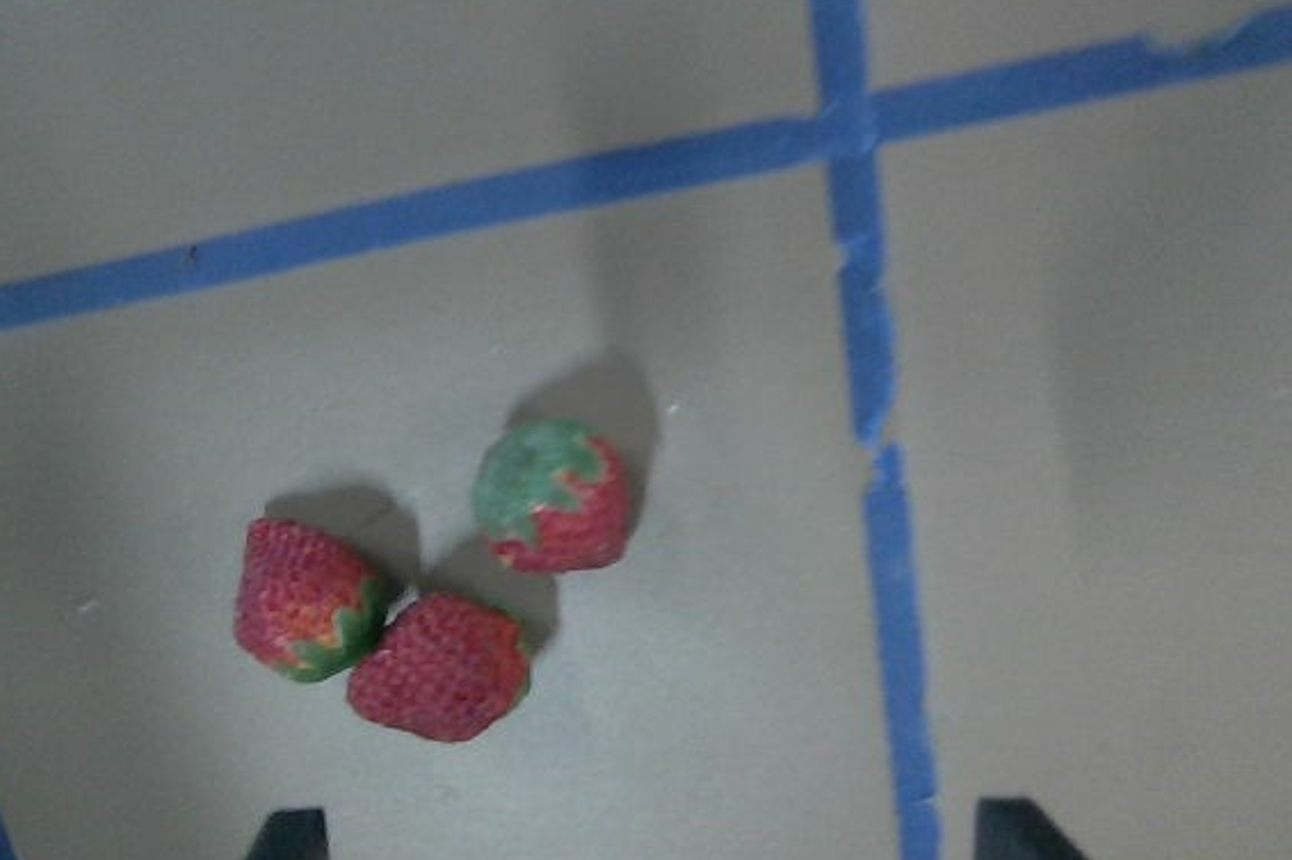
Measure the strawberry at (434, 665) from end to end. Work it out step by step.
Physical span: about 3.2 cm
Opposite edges: (380, 647), (522, 695)
Apparent span = sqrt((522 - 380)^2 + (695 - 647)^2) = 150 px
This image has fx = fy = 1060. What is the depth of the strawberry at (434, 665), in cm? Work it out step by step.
Distance from the camera = focal length * physical span / apparent span = 1060 * 3.2 / 150 = 22.6 cm
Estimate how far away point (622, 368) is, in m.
0.221
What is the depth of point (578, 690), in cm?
24.3
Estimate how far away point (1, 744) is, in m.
0.271
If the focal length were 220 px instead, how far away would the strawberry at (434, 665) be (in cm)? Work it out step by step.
Distance from the camera = focal length * physical span / apparent span = 220 * 3.2 / 150 = 4.7 cm
